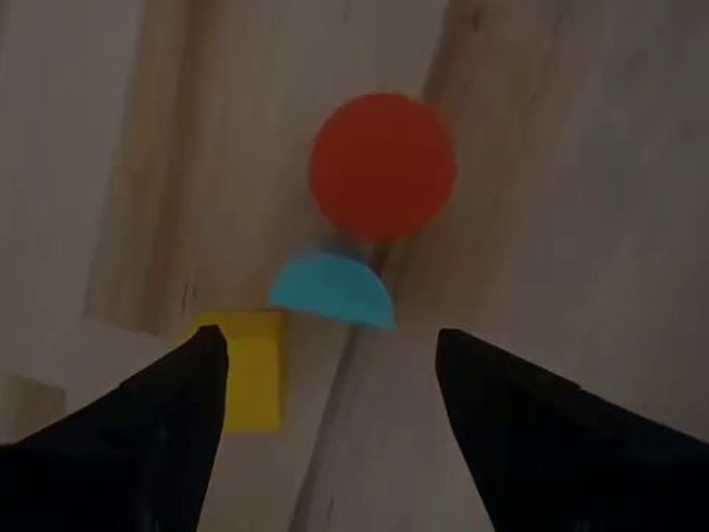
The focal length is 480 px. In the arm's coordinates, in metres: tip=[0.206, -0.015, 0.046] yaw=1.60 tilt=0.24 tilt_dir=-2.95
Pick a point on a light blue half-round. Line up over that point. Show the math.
Light blue half-round: pixel (333, 290)
Going straight down, the gripper lands at: (337, 327)
Offset right in the image: about -0.002 m
Offset up in the image: about 0.011 m
Image right, in the arm's axes = (cos(yaw), sin(yaw)) = (cos(1.60), sin(1.60)) = (-0.029, 1.000)
Image up, in the arm's axes = (-sin(yaw), cos(yaw)) = (-1.000, -0.029)
Move = offset right * image right + offset up * image up = -0.002 * (-0.029, 1.000) + 0.011 * (-1.000, -0.029) = (-0.011, -0.002) m
Target = tip + move = (0.206, -0.015) + (-0.011, -0.002) = (0.195, -0.017) m
Length of the move = sqrt((-0.011)^2 + (-0.002)^2) = 0.011 m
Lined up to begin with (within 0.02 m)? 0.011 < 0.02, so yes
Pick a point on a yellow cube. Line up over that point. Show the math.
Yellow cube: pixel (242, 368)
Going straight down, the gripper lands at: (337, 327)
Offset right in the image: about -0.027 m
Offset up in the image: about -0.012 m
Image right, in the arm's axes = (cos(yaw), sin(yaw)) = (cos(1.60), sin(1.60)) = (-0.029, 1.000)
Image up, in the arm's axes = (-sin(yaw), cos(yaw)) = (-1.000, -0.029)
Move = offset right * image right + offset up * image up = -0.027 * (-0.029, 1.000) + (-0.012) * (-1.000, -0.029) = (0.013, -0.027) m
Target = tip + move = (0.206, -0.015) + (0.013, -0.027) = (0.219, -0.042) m
Length of the move = sqrt(0.013^2 + (-0.027)^2) = 0.030 m
Lined up to begin with (within 0.02 m)? 0.030 >= 0.02, so no
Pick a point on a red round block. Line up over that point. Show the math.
Red round block: pixel (383, 167)
Going straight down, the gripper lands at: (337, 327)
Offset right in the image: about 0.008 m
Offset up in the image: about 0.042 m
Image right, in the arm's axes = (cos(yaw), sin(yaw)) = (cos(1.60), sin(1.60)) = (-0.029, 1.000)
Image up, in the arm's axes = (-sin(yaw), cos(yaw)) = (-1.000, -0.029)
Move = offset right * image right + offset up * image up = 0.008 * (-0.029, 1.000) + 0.042 * (-1.000, -0.029) = (-0.042, 0.007) m
Target = tip + move = (0.206, -0.015) + (-0.042, 0.007) = (0.164, -0.008) m
Length of the move = sqrt((-0.042)^2 + 0.007^2) = 0.043 m
Lined up to begin with (within 0.02 m)? 0.043 >= 0.02, so no
